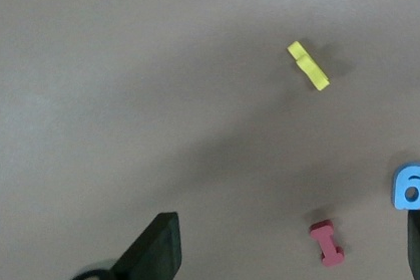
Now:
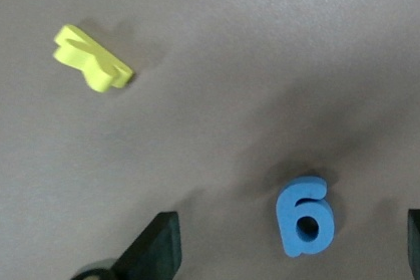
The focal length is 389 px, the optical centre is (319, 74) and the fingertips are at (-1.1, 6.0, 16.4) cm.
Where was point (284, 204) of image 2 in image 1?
[401, 177]
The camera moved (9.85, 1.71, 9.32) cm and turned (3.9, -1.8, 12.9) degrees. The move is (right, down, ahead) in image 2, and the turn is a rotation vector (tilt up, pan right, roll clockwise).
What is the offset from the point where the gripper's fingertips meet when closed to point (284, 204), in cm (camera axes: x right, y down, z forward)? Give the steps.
In image 1: (401, 177)
Lens distortion: small
Corrected for the turn = (401, 177) rotated by (-3.9, 1.8, -12.9) degrees = (440, 184)
Disparity in x = 440 - 284 = 156 px
Pixels from centre = 440 - 319 = 121 px
Depth = (focal length * move right - pixels from centre * move ahead) / disparity = (389 * 9.85 - 121 * 9.32) / 156 = (3831.65 - 1127.72) / 156 = 2703.93 / 156 = 17.3 cm
Right of the camera = (x - centre x) * depth / focal length = (284 - 319) * 17.3 / 389 = -1.6 cm
Down from the camera = (y - centre y) * depth / focal length = (204 - 74) * 17.3 / 389 = 5.8 cm
From the fingertips = (right, down, depth) - fingertips = (-1.6, 5.8, 17.3) - (-1.1, 6.0, 16.4) = (-0.5, -0.2, 0.9) cm
Is that point where the fingertips would close? maybe
